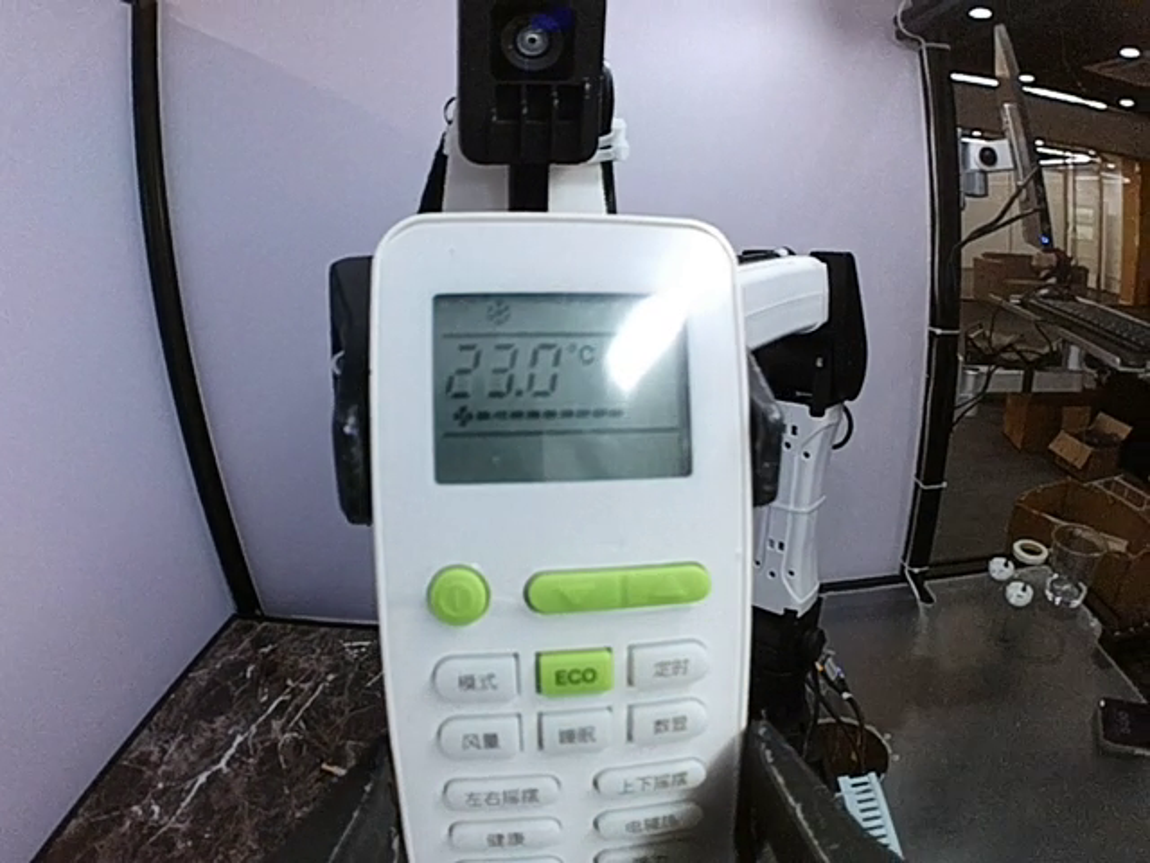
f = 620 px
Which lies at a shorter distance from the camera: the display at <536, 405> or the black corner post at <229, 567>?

Should be the display.

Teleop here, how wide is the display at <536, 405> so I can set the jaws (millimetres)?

Probably around 36 millimetres.

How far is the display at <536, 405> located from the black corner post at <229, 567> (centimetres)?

Best guess: 96.6 centimetres.

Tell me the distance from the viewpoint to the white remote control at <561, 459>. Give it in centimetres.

Estimated at 8.5 centimetres.

